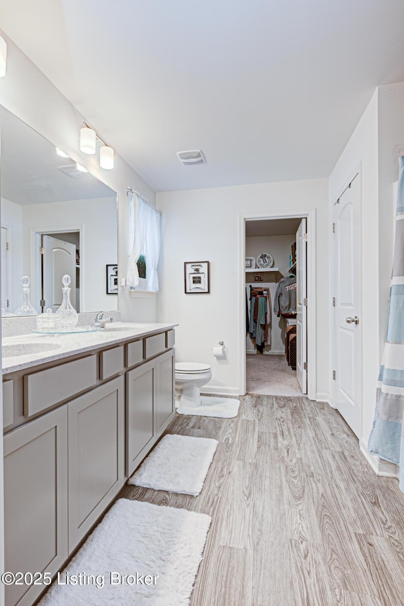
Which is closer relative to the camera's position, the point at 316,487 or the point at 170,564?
the point at 170,564

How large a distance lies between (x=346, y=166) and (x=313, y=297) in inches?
51.0

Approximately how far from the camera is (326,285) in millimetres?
3182

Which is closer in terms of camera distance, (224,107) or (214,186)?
(224,107)

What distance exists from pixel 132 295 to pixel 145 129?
1422 millimetres

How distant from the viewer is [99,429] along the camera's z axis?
135 cm

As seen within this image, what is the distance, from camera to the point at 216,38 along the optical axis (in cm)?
149

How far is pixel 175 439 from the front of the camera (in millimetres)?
2250

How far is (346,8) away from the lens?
1.33 metres

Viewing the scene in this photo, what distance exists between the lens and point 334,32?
146 centimetres

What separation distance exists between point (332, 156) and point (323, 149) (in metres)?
0.18

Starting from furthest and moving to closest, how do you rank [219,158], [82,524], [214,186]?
[214,186] → [219,158] → [82,524]

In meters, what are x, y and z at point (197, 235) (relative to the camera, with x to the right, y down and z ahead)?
(-0.05, -0.78, 3.48)

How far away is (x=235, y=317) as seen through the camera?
3396 millimetres

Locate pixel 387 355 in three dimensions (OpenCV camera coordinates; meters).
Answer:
(1.05, 0.30, 1.70)

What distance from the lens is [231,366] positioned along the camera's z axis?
11.1ft

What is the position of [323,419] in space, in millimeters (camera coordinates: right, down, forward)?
(1088, 1040, 2695)

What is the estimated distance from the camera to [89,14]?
1363mm

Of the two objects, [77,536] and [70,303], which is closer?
[77,536]

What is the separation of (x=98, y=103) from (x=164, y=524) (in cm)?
246

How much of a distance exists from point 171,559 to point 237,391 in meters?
2.23

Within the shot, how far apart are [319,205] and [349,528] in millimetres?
2811

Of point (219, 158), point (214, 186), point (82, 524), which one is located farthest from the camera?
point (214, 186)
